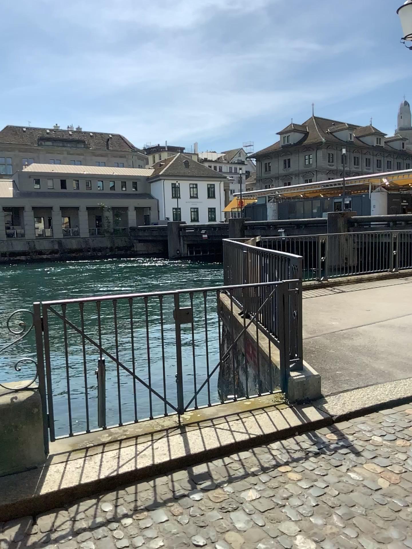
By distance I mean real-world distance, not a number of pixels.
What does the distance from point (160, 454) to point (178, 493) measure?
1.55ft

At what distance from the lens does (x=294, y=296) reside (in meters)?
4.03

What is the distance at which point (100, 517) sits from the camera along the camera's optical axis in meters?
2.49

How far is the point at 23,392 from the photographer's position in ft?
9.59

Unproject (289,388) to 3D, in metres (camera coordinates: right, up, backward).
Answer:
(0.71, -0.98, -3.89)

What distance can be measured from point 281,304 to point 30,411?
216cm

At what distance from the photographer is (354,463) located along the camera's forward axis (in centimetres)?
283

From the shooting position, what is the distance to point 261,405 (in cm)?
377

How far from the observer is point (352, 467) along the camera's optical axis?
9.13ft

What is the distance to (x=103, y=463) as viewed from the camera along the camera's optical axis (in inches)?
119

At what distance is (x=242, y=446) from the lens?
125 inches

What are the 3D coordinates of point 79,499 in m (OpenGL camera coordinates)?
(-0.75, -1.33, -2.67)

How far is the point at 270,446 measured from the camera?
3148 millimetres

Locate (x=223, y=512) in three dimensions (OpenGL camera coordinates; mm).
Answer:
(87, -1280, -2439)
